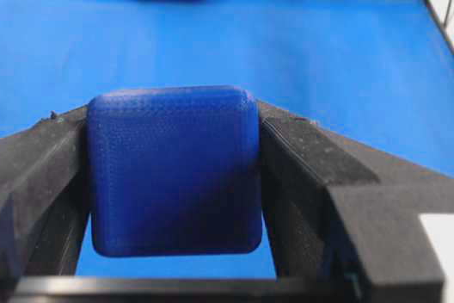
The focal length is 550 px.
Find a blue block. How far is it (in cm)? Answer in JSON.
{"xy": [175, 190], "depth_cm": 13.7}
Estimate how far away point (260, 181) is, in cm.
13.9
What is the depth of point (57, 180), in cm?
12.1
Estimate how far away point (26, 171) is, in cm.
10.3
